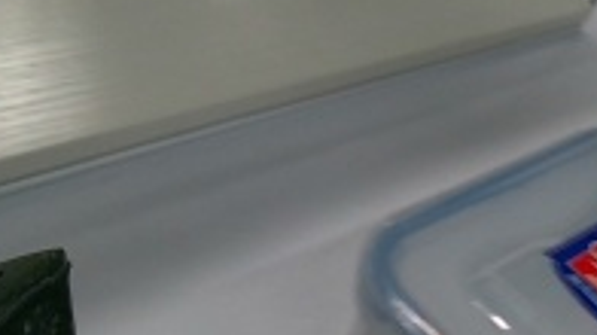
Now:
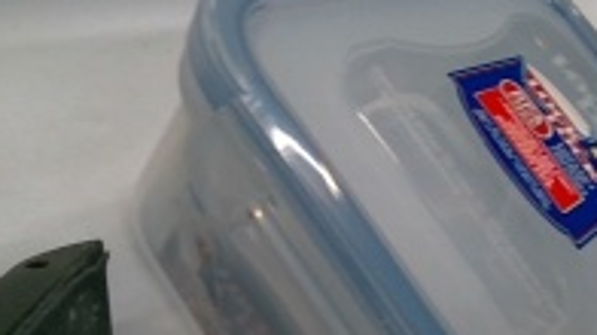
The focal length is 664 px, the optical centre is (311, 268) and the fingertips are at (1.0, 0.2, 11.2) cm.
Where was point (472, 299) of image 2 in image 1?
out of view
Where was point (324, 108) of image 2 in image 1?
[449, 304]
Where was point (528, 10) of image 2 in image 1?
out of view
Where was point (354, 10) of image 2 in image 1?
[475, 229]
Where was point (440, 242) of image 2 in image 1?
out of view
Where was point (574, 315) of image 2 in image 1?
out of view
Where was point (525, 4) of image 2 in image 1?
out of view
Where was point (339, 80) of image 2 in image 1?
[459, 281]
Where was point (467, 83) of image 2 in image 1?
[560, 256]
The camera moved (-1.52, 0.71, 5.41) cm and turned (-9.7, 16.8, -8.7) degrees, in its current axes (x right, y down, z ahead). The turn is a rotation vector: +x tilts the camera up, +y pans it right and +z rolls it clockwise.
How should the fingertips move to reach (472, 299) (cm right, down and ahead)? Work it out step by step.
Same point in image 1: out of view, so can't triangulate
Depth by eye ≈ 9.1 cm
Right of the camera = (x − centre x) × depth / focal length = (472 − 311) × 9.1 / 664 = 2.2 cm
Down from the camera = (y − centre y) × depth / focal length = (299 − 268) × 9.1 / 664 = 0.4 cm
Offset = (right, down, depth) − fingertips = (2.2, 0.4, 9.1) − (1.0, 0.2, 11.2) = (1.2, 0.2, -2.1) cm
Would the fingertips close on that exact spot? yes
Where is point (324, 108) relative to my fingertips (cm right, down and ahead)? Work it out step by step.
Same point in image 1: (449, 304)
Lens distortion: small
Corrected for the turn = (449, 304) rotated by (9.7, -16.8, 8.7) degrees = (254, 197)
Disparity in y = 197 − 108 = 89 px
Pixels from centre = 197 − 268 = -71 px
Depth = (focal length × move down − pixels from centre × move ahead) / disparity = (664 × 0.71 − (-71) × 5.41) / 89 = (471.44 − (-384.11)) / 89 = 855.55 / 89 = 9.6 cm
Right of the camera = (x − centre x) × depth / focal length = (324 − 311) × 9.6 / 664 = 0.2 cm
Down from the camera = (y − centre y) × depth / focal length = (108 − 268) × 9.6 / 664 = -2.3 cm
Offset = (right, down, depth) − fingertips = (0.2, -2.3, 9.6) − (1.0, 0.2, 11.2) = (-0.8, -2.5, -1.6) cm
Would the fingertips close on that exact spot? no
